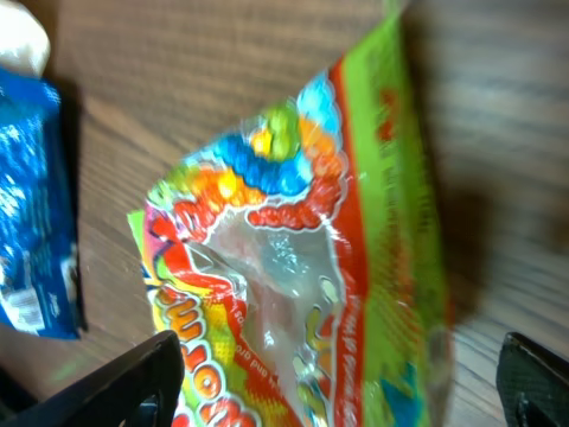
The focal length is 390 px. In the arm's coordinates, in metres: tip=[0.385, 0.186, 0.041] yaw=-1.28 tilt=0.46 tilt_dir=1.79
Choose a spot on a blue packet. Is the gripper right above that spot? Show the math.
Blue packet: at (18, 221)
Spot straight below the gripper: (358, 322)
Offset right in the picture ≈ -0.202 m
Offset up in the picture ≈ -0.015 m (as if seen from straight overhead; perspective puts the point's pixel above the landing spot)
Picture right, in the arm's axes = (cos(yaw), sin(yaw)) = (cos(-1.28), sin(-1.28)) = (0.287, -0.958)
Picture up, in the arm's axes = (-sin(yaw), cos(yaw)) = (0.958, 0.287)
Move = offset right × picture right + offset up × picture up = -0.202 × (0.287, -0.958) + (-0.015) × (0.958, 0.287) = (-0.072, 0.189) m
New position = tip + move = (0.385, 0.186) + (-0.072, 0.189) = (0.313, 0.375) m
Length of the move = √((-0.072)² + 0.189²) = 0.202 m
Lined up (within 0.02 m)? 0.202 ≥ 0.02, so no
